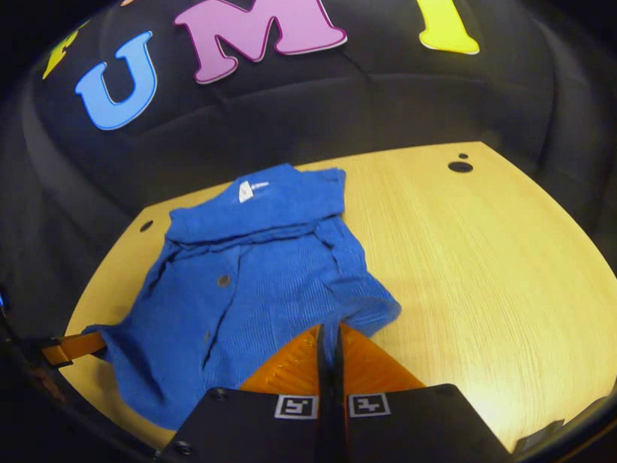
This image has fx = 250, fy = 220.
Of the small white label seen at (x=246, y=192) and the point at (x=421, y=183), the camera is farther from the small white label seen at (x=246, y=192).
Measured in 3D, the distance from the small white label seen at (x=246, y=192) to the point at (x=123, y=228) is 64 cm.
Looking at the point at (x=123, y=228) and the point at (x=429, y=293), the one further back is the point at (x=123, y=228).
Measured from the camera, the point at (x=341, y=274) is 28 cm away.
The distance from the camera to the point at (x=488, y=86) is 35 cm.
